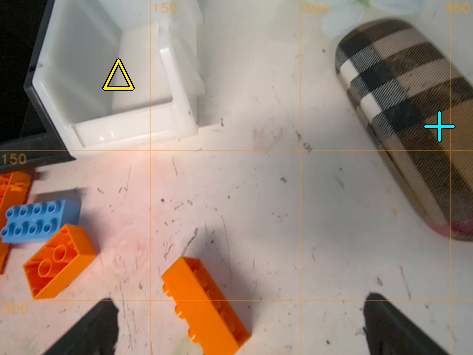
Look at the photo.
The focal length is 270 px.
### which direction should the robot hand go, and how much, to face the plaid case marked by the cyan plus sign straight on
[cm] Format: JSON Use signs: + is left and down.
{"left_cm": -12.9, "down_cm": -2.7}

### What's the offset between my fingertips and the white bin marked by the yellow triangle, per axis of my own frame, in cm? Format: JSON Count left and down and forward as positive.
{"left_cm": 13.6, "down_cm": -2.8, "forward_cm": 25.1}

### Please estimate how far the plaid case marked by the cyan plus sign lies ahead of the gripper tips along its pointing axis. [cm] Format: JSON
{"value_cm": 9.8}

